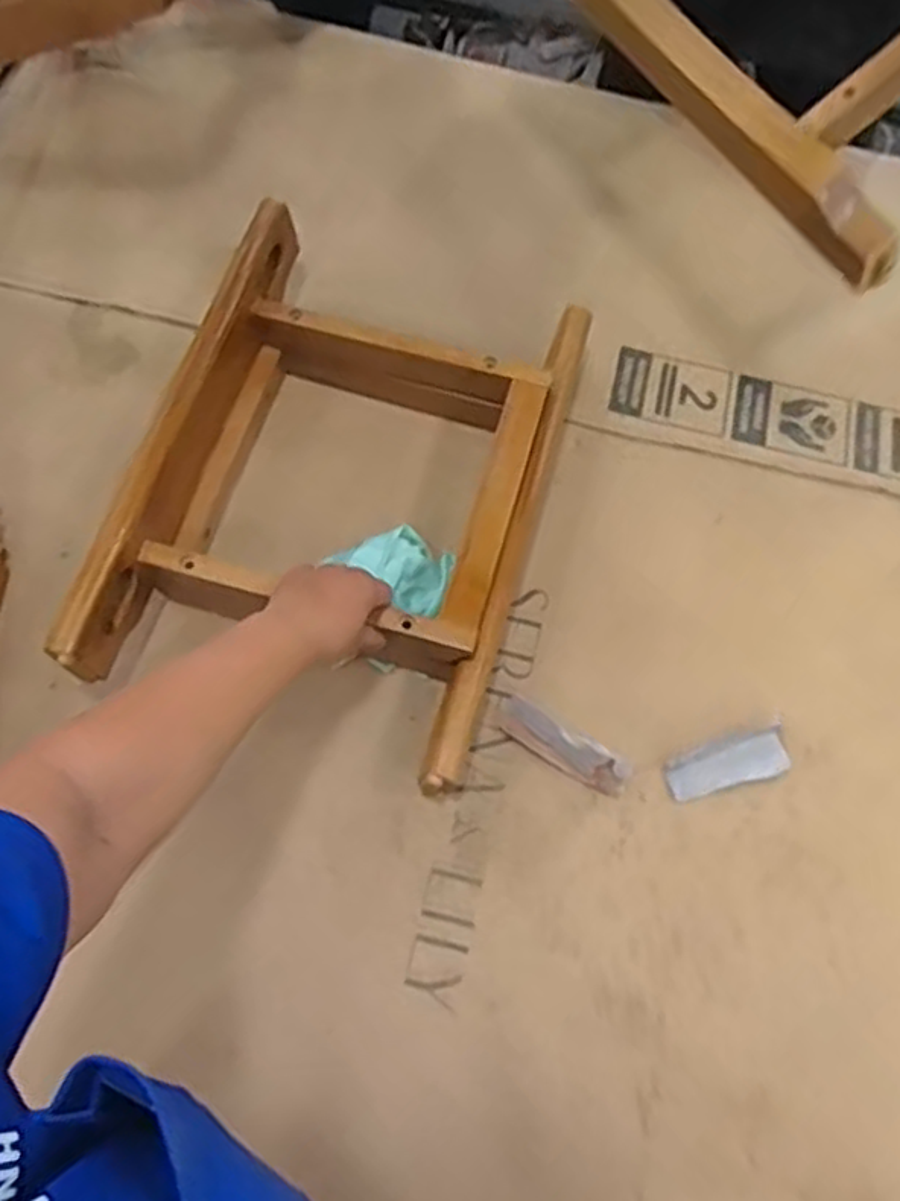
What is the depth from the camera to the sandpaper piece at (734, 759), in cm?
80.4
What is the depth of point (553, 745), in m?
0.792
